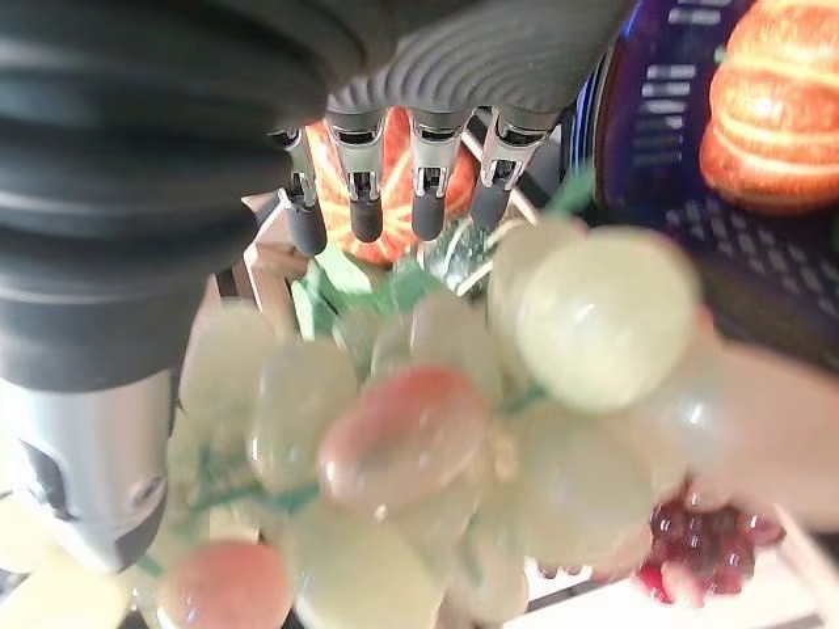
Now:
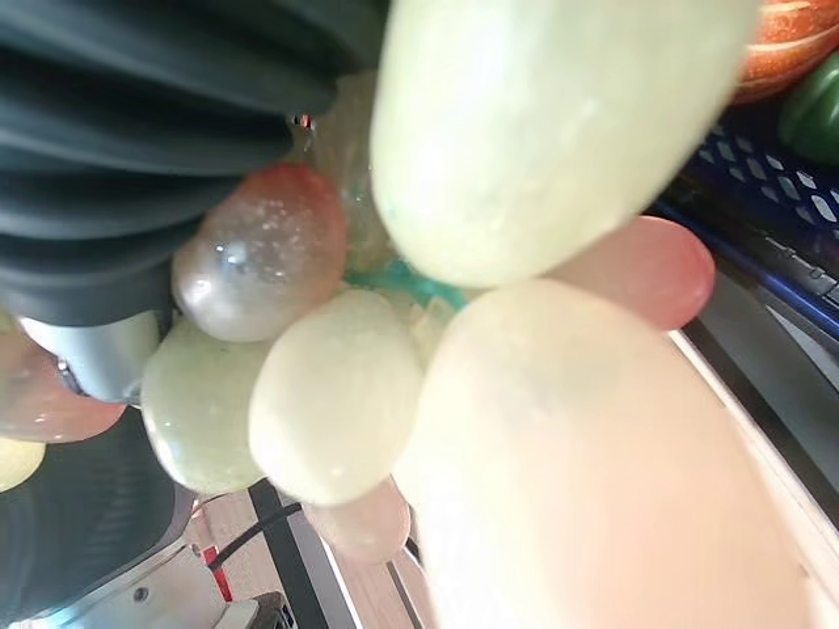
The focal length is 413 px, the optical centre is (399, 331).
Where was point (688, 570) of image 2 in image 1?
out of view
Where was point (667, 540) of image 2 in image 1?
out of view
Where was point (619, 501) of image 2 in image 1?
out of view
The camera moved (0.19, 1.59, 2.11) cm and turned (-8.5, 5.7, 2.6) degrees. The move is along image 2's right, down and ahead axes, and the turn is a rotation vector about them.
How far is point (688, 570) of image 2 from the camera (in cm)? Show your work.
Match in image 1: out of view, so can't triangulate
Estimated depth ~ 4.8 cm
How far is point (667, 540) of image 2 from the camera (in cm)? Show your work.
Match in image 1: out of view, so can't triangulate
Estimated depth ~ 5.0 cm
